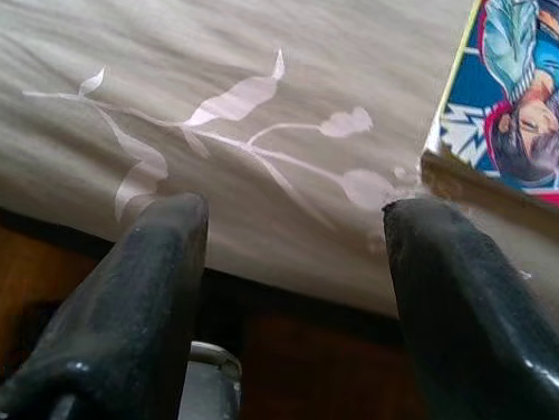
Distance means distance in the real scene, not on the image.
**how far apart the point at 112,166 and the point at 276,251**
about 0.11 metres

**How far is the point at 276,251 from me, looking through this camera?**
about 0.29 metres

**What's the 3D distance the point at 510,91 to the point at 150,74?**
about 0.21 metres

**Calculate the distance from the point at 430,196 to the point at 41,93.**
about 0.24 metres

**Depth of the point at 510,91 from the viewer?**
about 0.25 metres

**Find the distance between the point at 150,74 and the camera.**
about 0.26 metres

